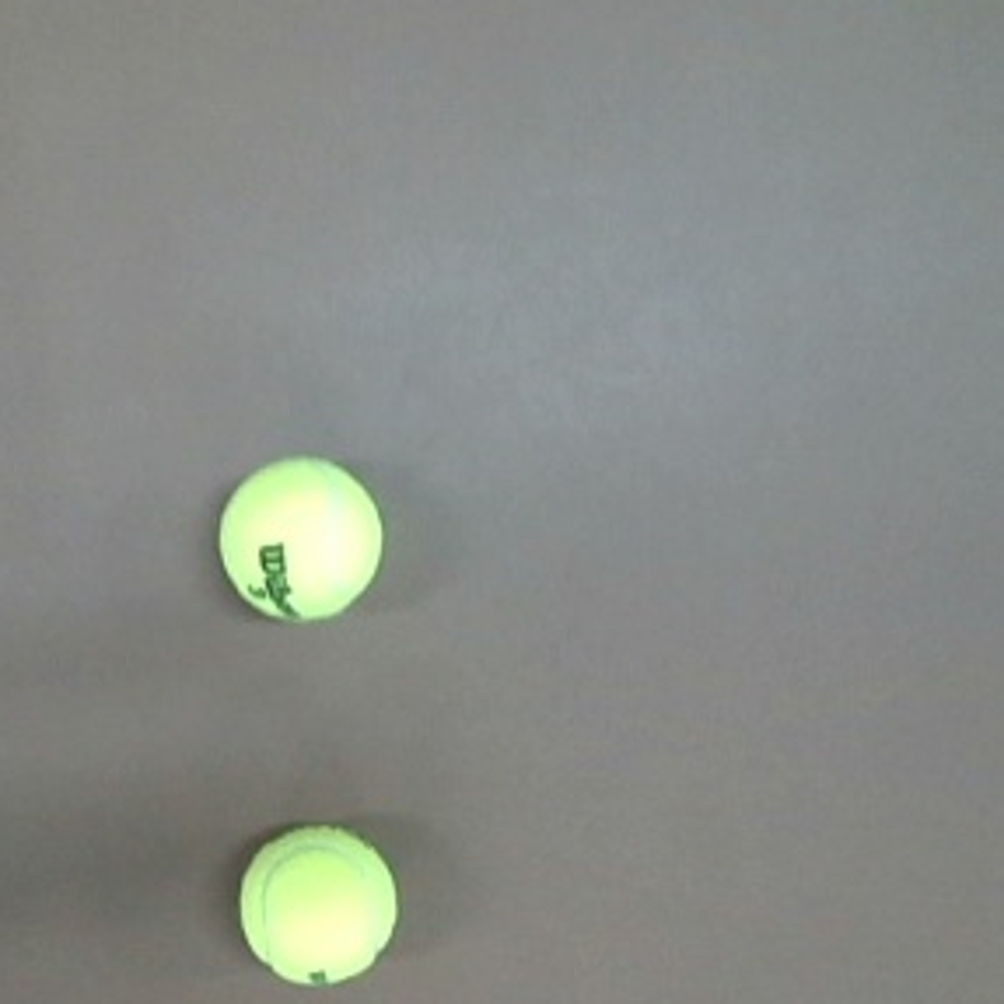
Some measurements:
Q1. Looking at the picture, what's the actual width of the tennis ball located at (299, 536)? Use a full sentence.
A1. A grasp on the tennis ball located at (299, 536) requires a jaw opening of about 6.6 cm.

